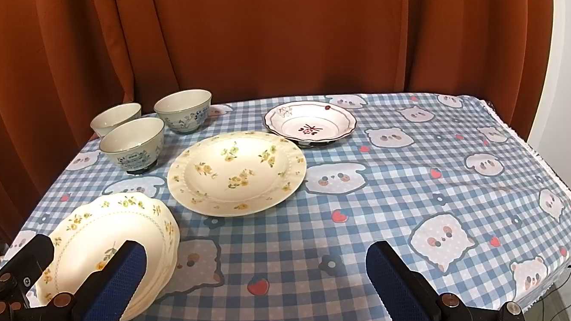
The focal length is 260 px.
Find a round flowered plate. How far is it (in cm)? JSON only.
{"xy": [237, 173], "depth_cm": 41.5}
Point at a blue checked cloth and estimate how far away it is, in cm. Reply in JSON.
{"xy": [430, 174], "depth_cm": 37.5}
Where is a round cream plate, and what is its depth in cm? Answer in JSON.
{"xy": [95, 230], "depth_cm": 32.0}
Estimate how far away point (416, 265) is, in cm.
25.4
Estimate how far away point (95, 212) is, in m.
0.33
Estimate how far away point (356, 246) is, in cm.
29.1
